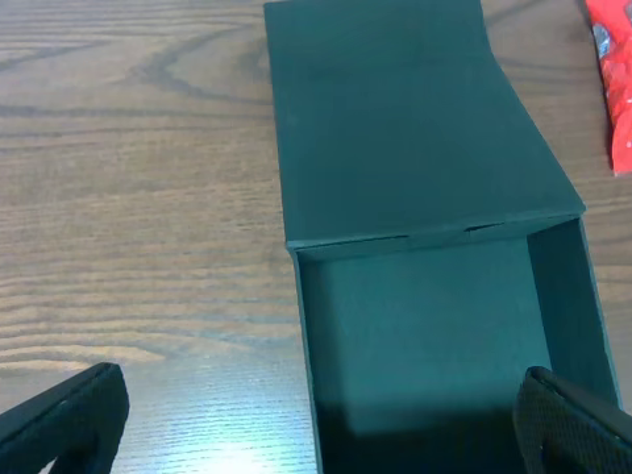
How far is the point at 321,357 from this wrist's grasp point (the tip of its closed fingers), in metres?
0.26

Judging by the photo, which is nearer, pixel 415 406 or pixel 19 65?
pixel 415 406

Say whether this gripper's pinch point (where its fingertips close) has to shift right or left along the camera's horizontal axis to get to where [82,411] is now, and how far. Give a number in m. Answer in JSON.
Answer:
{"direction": "left", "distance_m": 0.043}

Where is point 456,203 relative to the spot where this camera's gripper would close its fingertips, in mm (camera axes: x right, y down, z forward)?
(98, -57, 200)

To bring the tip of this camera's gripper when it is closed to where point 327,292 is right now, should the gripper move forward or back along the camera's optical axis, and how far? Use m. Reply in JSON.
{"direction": "forward", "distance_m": 0.259}

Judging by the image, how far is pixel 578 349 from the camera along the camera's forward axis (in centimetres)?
30.4

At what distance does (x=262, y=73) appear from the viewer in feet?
1.27

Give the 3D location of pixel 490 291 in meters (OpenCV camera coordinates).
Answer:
(0.145, 0.045, 0.354)

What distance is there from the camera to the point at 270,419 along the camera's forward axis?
339 mm

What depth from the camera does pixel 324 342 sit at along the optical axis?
0.35 meters

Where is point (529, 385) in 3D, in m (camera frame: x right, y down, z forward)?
(0.046, 0.032, 0.090)

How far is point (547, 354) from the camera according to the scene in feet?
1.14

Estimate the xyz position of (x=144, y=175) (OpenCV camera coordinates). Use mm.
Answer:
(-149, -53, 371)

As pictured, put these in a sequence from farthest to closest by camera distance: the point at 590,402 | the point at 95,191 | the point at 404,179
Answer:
1. the point at 95,191
2. the point at 404,179
3. the point at 590,402

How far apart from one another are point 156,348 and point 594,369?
326mm

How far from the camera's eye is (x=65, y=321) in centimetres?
35.2

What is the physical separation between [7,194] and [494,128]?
1.354ft

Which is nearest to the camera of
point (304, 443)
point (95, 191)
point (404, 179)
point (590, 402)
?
point (590, 402)

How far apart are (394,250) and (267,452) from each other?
187 mm

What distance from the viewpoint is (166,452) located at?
33.6 centimetres

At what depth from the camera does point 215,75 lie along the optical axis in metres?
0.39

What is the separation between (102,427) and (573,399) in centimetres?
9.1

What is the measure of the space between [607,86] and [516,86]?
0.08 m

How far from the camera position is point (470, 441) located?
33.6cm

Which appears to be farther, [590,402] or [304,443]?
[304,443]

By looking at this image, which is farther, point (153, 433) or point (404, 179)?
point (153, 433)

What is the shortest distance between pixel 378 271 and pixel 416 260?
3.4 centimetres
